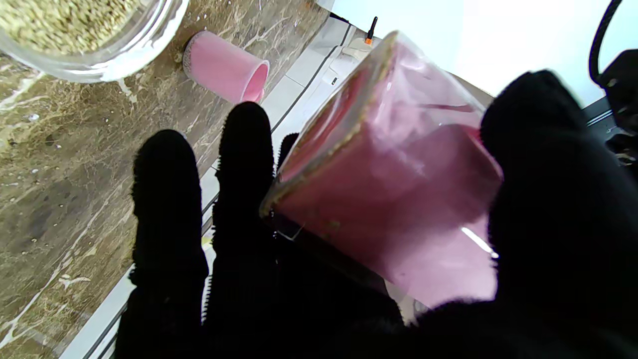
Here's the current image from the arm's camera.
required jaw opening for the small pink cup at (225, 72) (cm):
5.6
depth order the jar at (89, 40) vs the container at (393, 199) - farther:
jar
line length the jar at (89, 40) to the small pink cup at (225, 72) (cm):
11.8
